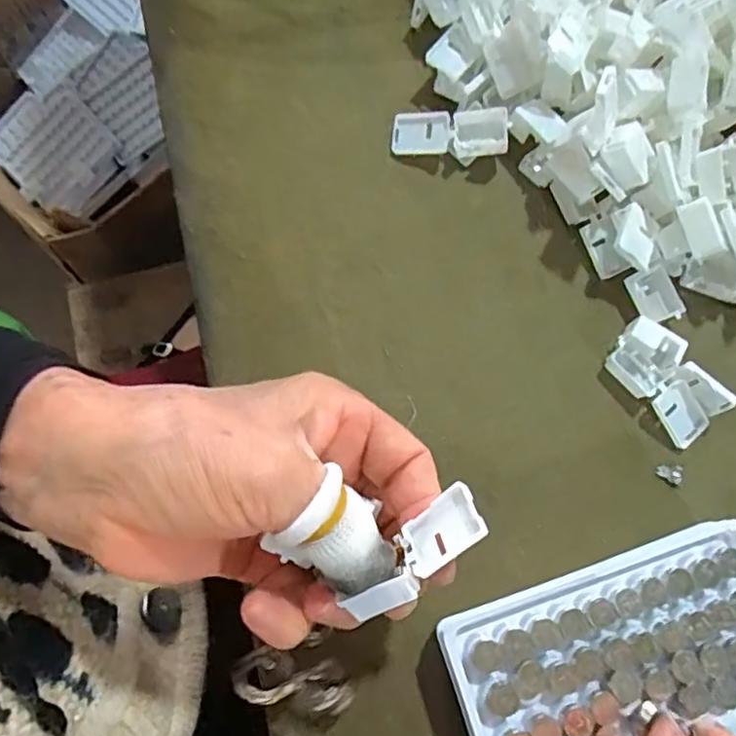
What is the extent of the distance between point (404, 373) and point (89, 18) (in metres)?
0.82

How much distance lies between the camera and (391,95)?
32.3 cm

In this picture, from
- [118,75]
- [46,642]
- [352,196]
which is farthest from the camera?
[118,75]

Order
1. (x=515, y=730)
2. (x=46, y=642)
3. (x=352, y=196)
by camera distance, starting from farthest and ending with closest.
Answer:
1. (x=352, y=196)
2. (x=46, y=642)
3. (x=515, y=730)

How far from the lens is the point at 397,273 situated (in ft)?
0.99

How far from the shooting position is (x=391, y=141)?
0.31 metres

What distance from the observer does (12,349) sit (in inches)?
8.54

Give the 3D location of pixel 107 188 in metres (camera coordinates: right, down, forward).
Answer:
(-0.307, -0.212, 0.744)

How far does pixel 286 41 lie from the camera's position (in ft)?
1.07

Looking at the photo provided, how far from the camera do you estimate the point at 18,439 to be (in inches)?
7.78

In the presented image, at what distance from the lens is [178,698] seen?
0.947 feet

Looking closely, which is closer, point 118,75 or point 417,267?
point 417,267

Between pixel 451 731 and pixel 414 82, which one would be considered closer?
pixel 451 731

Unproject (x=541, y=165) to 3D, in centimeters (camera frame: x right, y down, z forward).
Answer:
(8.3, -9.7, 30.2)

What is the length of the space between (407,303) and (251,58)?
15.3 centimetres

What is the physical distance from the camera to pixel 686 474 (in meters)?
0.29

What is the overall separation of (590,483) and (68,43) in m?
0.88

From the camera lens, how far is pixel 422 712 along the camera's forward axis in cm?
25.7

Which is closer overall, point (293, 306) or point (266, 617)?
point (266, 617)

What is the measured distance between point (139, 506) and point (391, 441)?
0.08m

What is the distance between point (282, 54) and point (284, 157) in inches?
2.38

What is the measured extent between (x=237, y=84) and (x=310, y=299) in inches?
4.76

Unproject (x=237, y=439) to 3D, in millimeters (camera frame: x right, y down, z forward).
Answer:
(-37, 20, 180)
